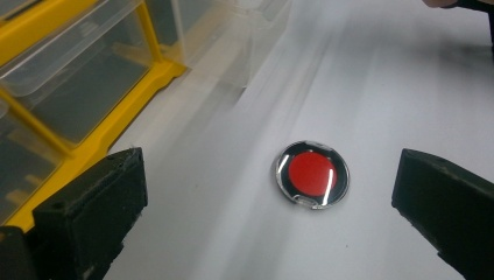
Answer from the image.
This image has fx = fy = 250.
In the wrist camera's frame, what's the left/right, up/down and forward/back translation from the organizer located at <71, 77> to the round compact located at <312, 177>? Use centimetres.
right: 18.0 centimeters; down: 7.6 centimeters; forward: 3.4 centimeters
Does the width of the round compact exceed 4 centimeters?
yes
